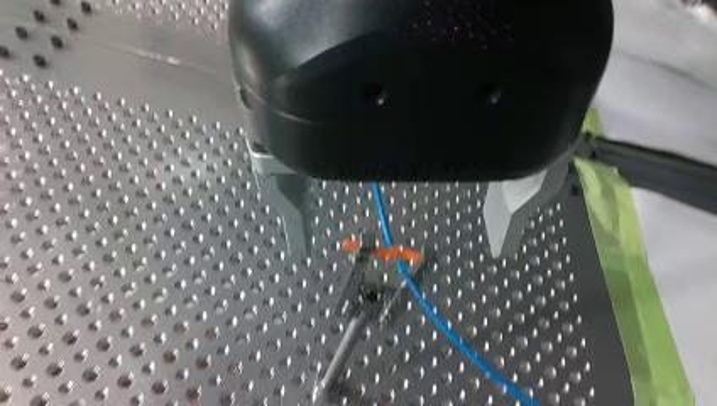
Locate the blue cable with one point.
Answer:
(440, 323)

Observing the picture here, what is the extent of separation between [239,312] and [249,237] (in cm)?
6.1

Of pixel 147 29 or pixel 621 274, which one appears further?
pixel 147 29

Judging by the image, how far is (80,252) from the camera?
1.155ft

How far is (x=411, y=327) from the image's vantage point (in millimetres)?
371

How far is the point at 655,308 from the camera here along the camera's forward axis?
436 mm

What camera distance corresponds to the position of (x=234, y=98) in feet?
1.55

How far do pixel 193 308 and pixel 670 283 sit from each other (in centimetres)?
40.1

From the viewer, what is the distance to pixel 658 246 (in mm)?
481

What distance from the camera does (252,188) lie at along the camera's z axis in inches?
16.29

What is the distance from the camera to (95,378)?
30.4cm

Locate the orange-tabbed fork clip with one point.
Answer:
[381, 252]

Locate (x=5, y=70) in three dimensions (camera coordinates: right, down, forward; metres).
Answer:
(-0.300, -0.125, 0.429)

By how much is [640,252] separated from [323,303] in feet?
0.98

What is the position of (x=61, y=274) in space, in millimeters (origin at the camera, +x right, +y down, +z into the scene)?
(-198, 37, 337)

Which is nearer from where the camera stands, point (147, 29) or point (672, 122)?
point (147, 29)

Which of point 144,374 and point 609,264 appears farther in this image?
point 609,264

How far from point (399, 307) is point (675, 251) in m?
0.37

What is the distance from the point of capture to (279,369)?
33.2 cm
